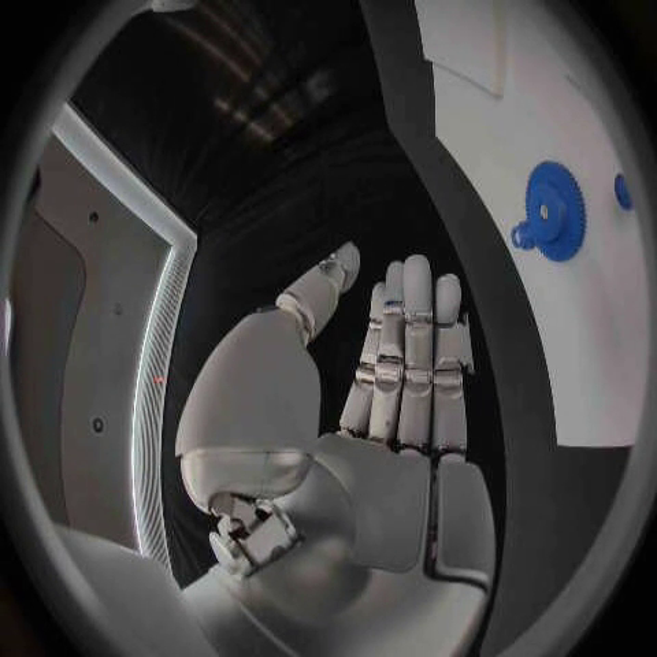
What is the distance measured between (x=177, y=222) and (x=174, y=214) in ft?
0.224

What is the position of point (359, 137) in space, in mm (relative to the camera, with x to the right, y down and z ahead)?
(162, -926, 896)

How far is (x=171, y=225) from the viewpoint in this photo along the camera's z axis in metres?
1.141

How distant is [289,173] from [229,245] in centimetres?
59.1

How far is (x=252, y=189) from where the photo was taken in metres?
1.256

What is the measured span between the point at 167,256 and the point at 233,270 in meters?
0.815

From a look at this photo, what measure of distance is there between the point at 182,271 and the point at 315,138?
140.8 centimetres

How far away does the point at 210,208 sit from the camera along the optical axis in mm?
1288

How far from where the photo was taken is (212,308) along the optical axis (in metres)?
1.100

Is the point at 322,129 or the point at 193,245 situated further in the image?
the point at 193,245

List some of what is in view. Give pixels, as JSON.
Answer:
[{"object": "blue gear", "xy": [553, 210]}]

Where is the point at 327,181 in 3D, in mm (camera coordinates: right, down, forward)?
(-25, -664, 924)

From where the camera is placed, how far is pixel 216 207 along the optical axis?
4.259ft

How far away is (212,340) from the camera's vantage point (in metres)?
1.020

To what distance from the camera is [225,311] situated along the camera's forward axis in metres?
1.032

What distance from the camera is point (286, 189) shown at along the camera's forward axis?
105.4 cm
